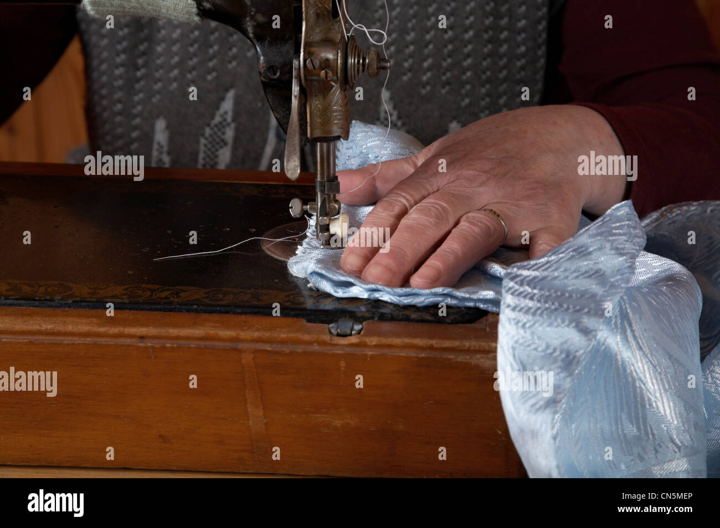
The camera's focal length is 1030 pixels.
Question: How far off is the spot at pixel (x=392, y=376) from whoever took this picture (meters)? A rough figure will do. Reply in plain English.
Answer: Somewhere near 0.53 m.

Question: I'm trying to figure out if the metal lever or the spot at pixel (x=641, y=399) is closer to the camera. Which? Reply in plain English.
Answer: The spot at pixel (x=641, y=399) is nearer.

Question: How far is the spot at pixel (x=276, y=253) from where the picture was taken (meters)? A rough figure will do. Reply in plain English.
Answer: It's 0.61 m away.

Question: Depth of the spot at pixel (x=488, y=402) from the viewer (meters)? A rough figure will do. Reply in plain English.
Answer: It's roughly 0.53 m from the lens.

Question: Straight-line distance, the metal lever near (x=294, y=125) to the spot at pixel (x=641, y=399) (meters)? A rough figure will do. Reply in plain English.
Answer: That's roughly 0.24 m.

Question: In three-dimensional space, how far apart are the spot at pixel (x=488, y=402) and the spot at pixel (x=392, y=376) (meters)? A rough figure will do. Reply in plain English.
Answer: ~0.05 m

